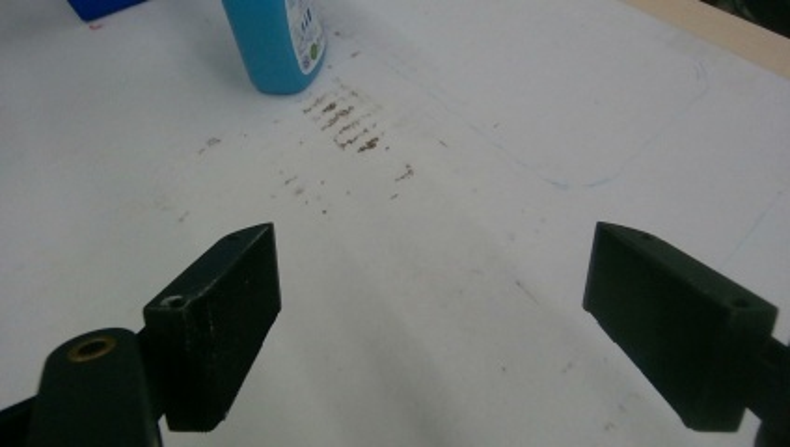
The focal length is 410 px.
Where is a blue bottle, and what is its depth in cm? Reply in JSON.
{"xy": [278, 32], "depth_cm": 24.5}
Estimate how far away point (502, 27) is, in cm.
32.5
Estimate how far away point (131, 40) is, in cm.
32.6
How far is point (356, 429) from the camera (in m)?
0.172
